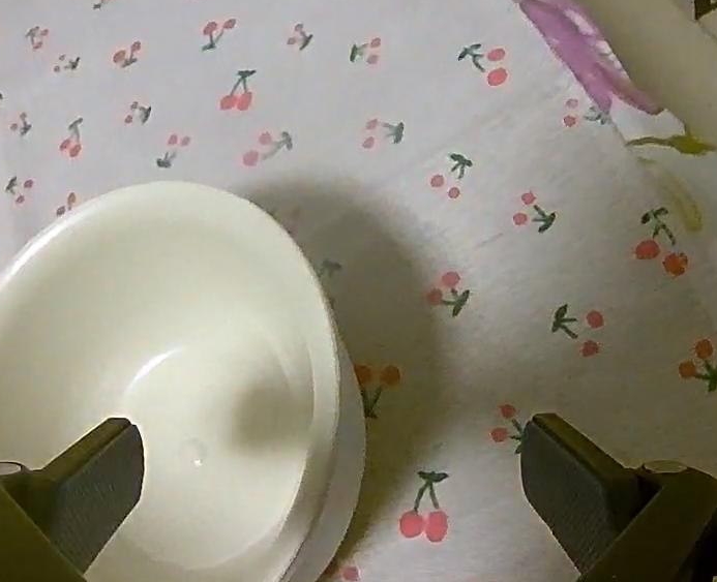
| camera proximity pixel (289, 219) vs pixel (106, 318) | pixel (106, 318) |
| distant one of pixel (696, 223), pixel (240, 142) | pixel (240, 142) |
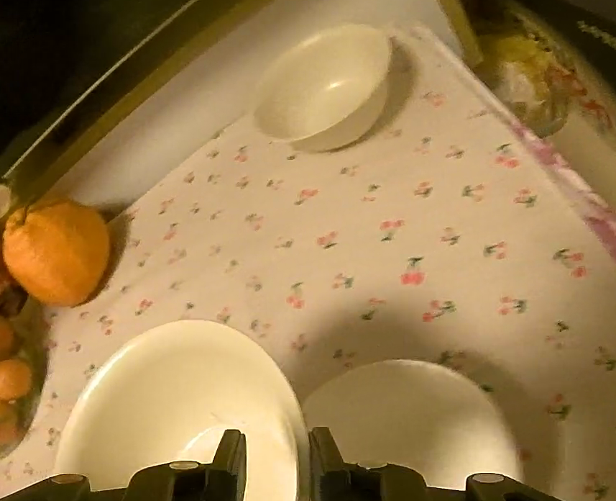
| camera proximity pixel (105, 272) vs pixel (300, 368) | pixel (300, 368) |
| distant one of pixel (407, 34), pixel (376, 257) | pixel (407, 34) |
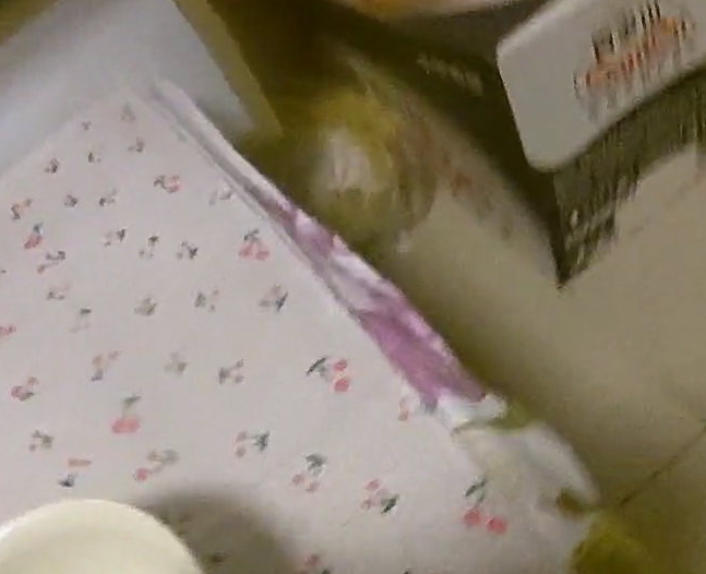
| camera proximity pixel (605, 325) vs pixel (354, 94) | pixel (605, 325) |
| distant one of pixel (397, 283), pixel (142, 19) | pixel (397, 283) |
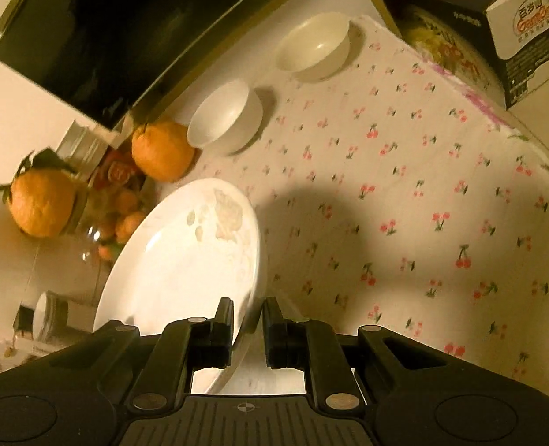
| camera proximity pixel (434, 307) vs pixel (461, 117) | pixel (434, 307) |
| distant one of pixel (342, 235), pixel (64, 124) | pixel (64, 124) |
